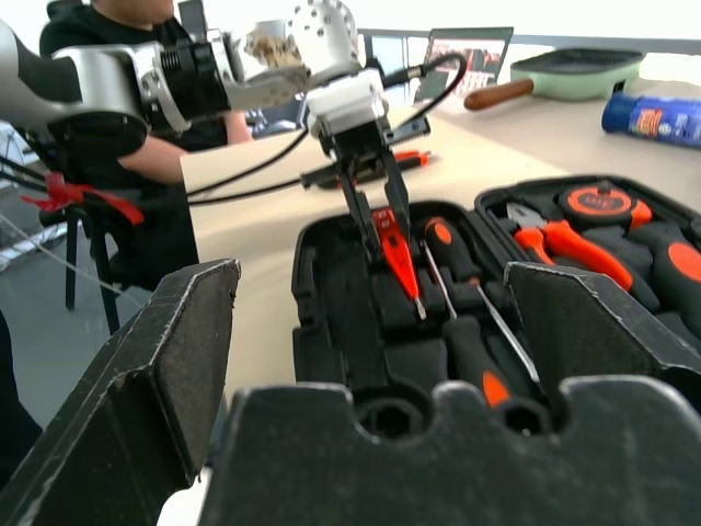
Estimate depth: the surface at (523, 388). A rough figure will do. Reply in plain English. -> Close to 22 centimetres.
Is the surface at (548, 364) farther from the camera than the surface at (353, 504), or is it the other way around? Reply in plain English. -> The surface at (548, 364) sits farther back.
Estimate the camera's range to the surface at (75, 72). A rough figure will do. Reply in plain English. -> Estimated at 30 centimetres.
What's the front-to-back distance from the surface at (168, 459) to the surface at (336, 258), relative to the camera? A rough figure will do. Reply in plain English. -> I'd say 28 centimetres.
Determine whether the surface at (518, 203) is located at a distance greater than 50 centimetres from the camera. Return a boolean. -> false
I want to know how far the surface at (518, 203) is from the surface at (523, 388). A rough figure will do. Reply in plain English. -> Looks like 20 centimetres.
